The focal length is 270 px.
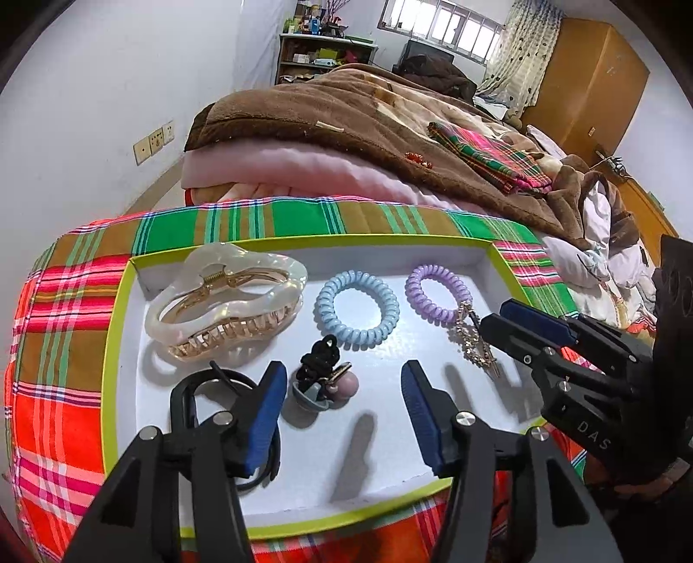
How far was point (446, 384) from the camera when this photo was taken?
15.7 centimetres

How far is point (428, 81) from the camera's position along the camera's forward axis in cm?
144.5

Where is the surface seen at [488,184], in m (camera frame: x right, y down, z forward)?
(0.291, -0.226, 0.437)

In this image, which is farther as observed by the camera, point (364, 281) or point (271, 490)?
point (364, 281)

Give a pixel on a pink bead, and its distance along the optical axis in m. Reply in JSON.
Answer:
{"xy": [346, 386], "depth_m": 0.133}

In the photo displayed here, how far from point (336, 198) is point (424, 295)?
12.5 centimetres

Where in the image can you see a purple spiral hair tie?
(438, 295)

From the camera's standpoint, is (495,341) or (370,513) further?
(495,341)

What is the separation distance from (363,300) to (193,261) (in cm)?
11.1

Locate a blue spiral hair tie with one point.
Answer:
[357,313]

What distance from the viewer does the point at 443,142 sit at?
545 millimetres

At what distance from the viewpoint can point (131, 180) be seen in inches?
27.25

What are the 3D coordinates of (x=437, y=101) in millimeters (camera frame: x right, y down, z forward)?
(364, -752, 770)

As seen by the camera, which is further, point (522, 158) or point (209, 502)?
point (522, 158)

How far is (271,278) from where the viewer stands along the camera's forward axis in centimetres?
13.9

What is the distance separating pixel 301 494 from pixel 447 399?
0.289 feet

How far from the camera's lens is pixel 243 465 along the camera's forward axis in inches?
2.41

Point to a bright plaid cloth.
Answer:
(56,346)

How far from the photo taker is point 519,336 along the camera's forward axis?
0.419ft

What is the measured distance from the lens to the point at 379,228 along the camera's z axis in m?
0.227

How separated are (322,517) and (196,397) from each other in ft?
0.295
